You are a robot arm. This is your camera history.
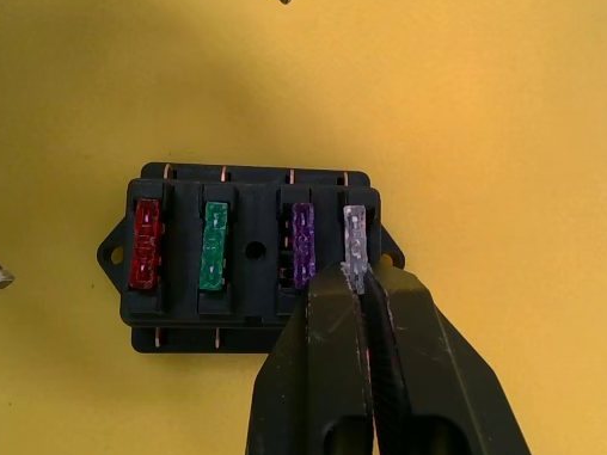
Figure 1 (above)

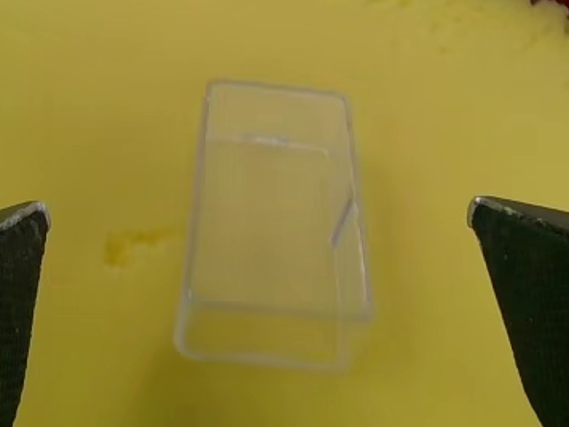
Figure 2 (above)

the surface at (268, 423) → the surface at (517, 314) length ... 0.054 m
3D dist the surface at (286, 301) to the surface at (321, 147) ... 0.050 m
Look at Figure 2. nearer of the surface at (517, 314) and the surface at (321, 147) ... the surface at (517, 314)
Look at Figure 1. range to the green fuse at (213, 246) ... 0.118 m
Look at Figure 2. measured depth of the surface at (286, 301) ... 0.144 m
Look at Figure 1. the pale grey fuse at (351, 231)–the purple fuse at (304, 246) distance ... 0.015 m
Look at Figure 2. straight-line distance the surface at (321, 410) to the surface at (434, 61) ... 0.133 m
